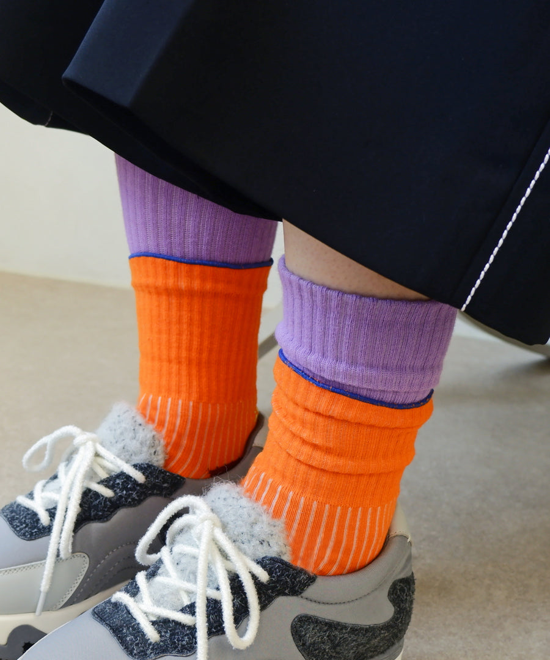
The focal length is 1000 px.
Input: Any idea how wide the sock at x=196, y=318 is, in m?
Output: 0.088
Input: how long is the lavender ribbed cuff at x=364, y=340
(Unit: m)
Output: 0.093
Input: Looking at this photo, what's the depth of the sock at x=196, y=318, in m?
Output: 0.719
Input: Range to the lavender ribbed cuff at x=364, y=340, in m?
Output: 0.556
